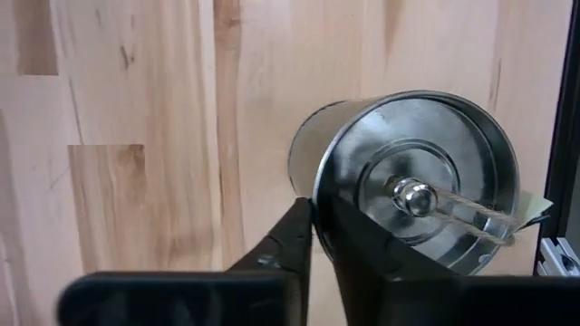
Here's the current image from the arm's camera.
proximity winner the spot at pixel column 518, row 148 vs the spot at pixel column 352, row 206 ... spot at pixel column 352, row 206
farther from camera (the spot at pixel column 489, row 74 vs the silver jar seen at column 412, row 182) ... spot at pixel column 489, row 74
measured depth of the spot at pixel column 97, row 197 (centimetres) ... 16
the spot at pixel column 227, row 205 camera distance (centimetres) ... 17
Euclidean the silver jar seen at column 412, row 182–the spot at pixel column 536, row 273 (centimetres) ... 16
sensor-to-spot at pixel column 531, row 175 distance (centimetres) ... 17
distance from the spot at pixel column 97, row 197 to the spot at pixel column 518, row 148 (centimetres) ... 24
